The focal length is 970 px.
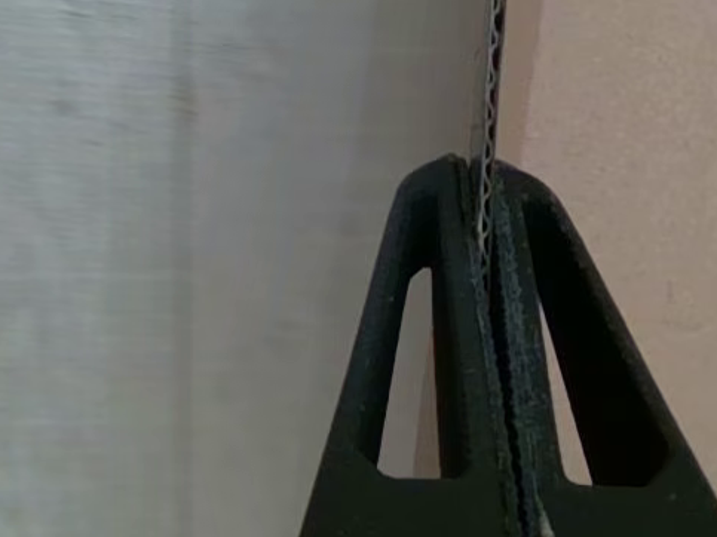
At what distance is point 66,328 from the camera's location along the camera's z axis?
0.932 feet

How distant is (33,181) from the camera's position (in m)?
0.28

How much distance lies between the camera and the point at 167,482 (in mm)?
289

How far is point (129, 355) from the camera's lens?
28.6 cm

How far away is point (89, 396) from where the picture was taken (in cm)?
28.6

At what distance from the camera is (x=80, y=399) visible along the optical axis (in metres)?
0.29
